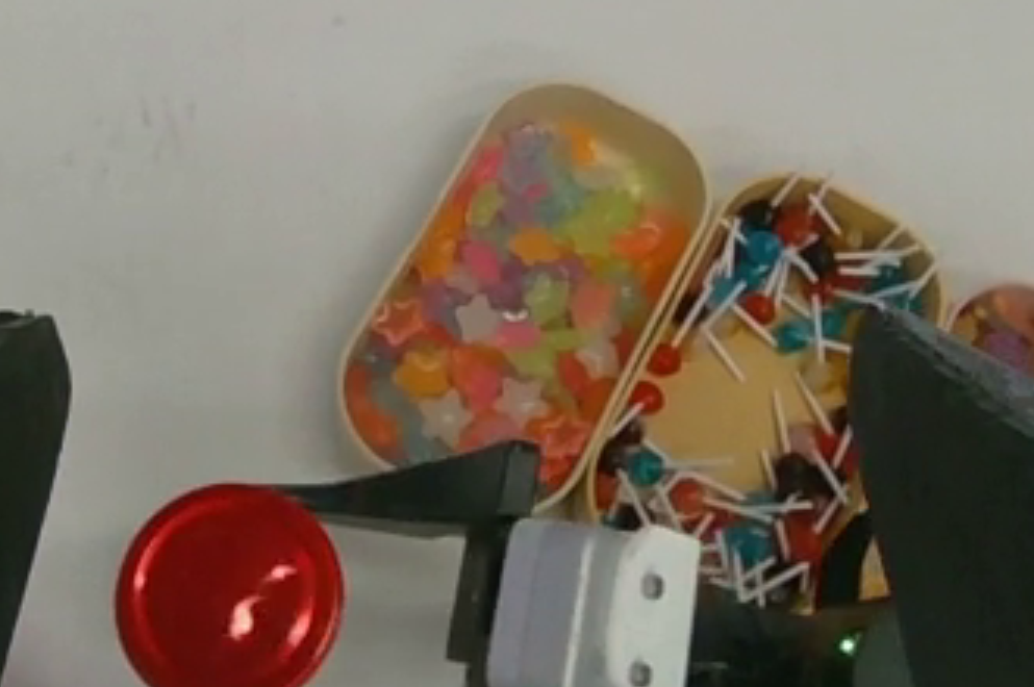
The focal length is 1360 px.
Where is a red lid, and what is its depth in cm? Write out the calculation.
Position in the image: (229, 582)
Edge pixels: (117, 599), (342, 599)
Size in the image = 342 - 117 = 225 px
Real size ≈ 6.2 cm
Distance from the camera = focal length × real size / size in the image = 1360 × 6.2 / 225 = 37.5 cm
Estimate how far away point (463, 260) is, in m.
0.56
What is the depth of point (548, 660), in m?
0.31
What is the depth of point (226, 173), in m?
0.60
